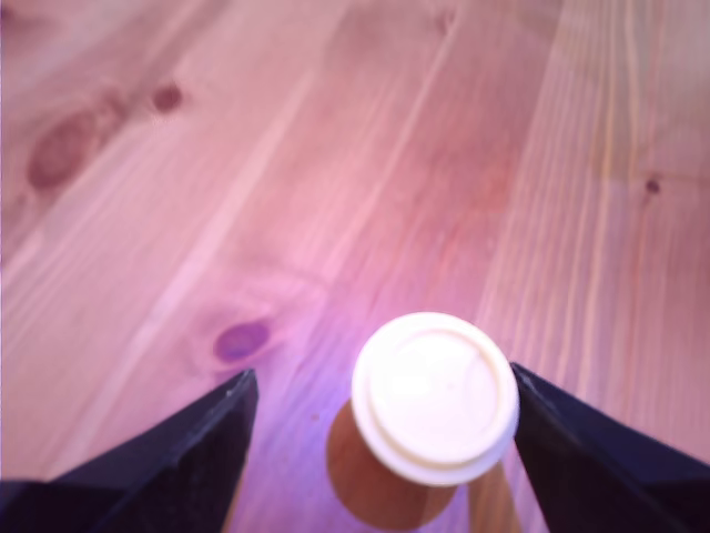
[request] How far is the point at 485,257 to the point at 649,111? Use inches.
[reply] 4 inches
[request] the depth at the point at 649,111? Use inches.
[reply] 9 inches
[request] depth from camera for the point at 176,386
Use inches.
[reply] 5 inches
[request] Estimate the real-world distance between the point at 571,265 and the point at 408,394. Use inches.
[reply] 4 inches
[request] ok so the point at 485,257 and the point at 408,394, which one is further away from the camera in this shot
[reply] the point at 485,257
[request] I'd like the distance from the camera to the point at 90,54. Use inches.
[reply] 8 inches
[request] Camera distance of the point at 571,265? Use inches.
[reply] 7 inches
